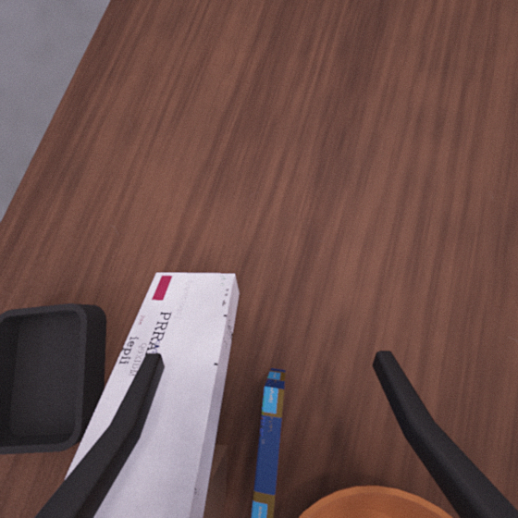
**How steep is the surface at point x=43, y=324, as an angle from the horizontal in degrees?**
0°

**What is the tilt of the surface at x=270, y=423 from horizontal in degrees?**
0°

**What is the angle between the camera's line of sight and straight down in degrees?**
14°

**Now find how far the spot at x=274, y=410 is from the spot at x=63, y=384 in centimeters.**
16.8 cm

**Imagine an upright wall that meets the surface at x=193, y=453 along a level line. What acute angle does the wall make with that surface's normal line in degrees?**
30°

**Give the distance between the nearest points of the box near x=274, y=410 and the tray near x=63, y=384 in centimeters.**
12.0 cm

